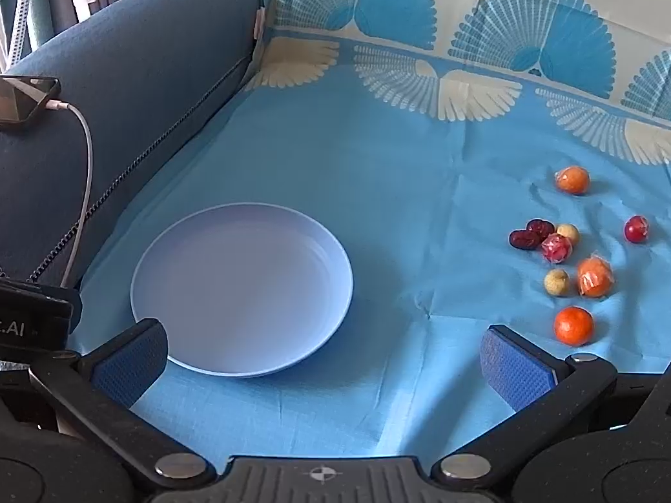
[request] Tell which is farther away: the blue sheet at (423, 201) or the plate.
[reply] The blue sheet.
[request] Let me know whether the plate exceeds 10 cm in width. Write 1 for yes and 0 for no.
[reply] 1
